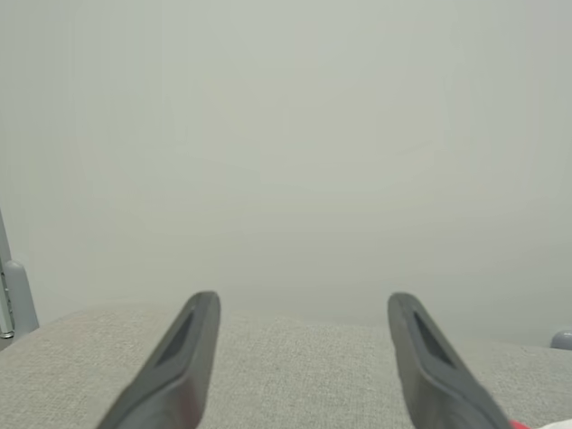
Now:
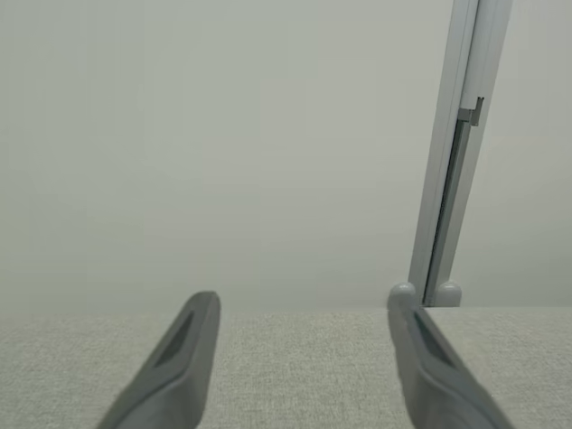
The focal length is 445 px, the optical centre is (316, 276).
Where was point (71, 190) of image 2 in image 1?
[285, 215]
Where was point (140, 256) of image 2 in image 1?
[328, 275]
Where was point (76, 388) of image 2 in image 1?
[338, 372]
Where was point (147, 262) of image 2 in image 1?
[333, 281]
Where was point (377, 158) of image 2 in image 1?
[558, 210]
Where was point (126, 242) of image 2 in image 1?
[319, 262]
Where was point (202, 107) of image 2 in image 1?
[404, 156]
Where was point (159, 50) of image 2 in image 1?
[377, 108]
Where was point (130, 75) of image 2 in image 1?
[349, 127]
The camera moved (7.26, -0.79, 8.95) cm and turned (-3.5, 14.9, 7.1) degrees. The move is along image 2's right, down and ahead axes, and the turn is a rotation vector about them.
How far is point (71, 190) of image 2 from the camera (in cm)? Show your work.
Match in image 1: (285, 215)
Lens distortion: small
Corrected for the turn = (285, 215) rotated by (3.5, -14.9, -7.1) degrees = (153, 195)
Parallax in x = 153 - 71 = 82 px
Pixels from centre = 153 - 316 = -163 px
Depth = (focal length * move right - pixels from centre * move ahead) / parallax = (445 * 7.26 - (-163) * 8.95) / 82 = (3230.7 - (-1458.85)) / 82 = 4689.55 / 82 = 57.2 cm
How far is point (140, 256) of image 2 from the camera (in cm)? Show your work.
Match in image 1: (328, 275)
Lens distortion: small
Corrected for the turn = (328, 275) rotated by (3.5, -14.9, -7.1) degrees = (209, 253)
Parallax in x = 209 - 140 = 69 px
Pixels from centre = 209 - 316 = -107 px
Depth = (focal length * move right - pixels from centre * move ahead) / parallax = (445 * 7.26 - (-107) * 8.95) / 69 = (3230.7 - (-957.65)) / 69 = 4188.35 / 69 = 60.7 cm
